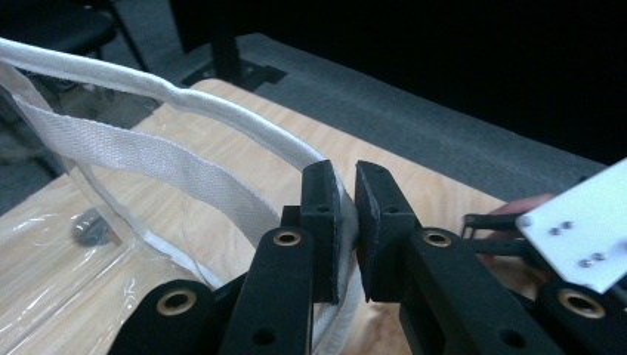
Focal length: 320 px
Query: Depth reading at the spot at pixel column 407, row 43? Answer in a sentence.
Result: It's 117.0 cm away.
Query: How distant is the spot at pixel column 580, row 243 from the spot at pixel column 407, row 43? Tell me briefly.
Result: roughly 113.9 cm
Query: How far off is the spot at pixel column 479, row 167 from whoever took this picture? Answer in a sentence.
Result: The spot at pixel column 479, row 167 sits about 108.7 cm away.
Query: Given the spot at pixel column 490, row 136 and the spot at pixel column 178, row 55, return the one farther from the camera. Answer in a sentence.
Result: The spot at pixel column 178, row 55 sits farther back.
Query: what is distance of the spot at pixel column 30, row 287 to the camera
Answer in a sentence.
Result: The depth is 26.8 cm.
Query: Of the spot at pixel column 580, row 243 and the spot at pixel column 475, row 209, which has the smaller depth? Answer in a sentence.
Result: It's the spot at pixel column 580, row 243.
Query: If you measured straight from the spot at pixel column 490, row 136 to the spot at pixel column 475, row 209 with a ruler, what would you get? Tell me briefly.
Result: Looks like 97.1 cm.
